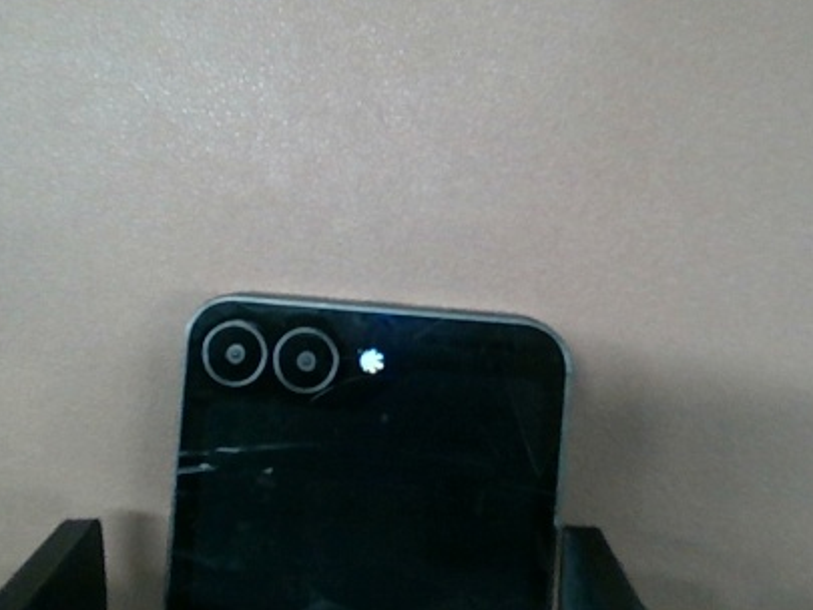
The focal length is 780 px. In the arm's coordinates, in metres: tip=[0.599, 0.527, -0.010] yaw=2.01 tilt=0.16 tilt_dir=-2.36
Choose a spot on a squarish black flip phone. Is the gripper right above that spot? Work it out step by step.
Squarish black flip phone: at (366, 520)
Spot straight below the gripper: (339, 544)
Gap right in the image ≈ 0.007 m
Gap up in the image ≈ 0.011 m
Image right, in the arm's axes = (cos(yaw), sin(yaw)) = (cos(2.01), sin(2.01)) = (-0.425, 0.905)
Image up, in the arm's axes = (-sin(yaw), cos(yaw)) = (-0.905, -0.425)
Move = gap right × image right + gap up × image up = 0.007 × (-0.425, 0.905) + 0.011 × (-0.905, -0.425) = (-0.013, 0.002) m
New position = tip + move = (0.599, 0.527) + (-0.013, 0.002) = (0.586, 0.529) m
Length of the move = √((-0.013)² + 0.002²) = 0.013 m
Lined up (within 0.02 m)? 0.013 < 0.02, so yes
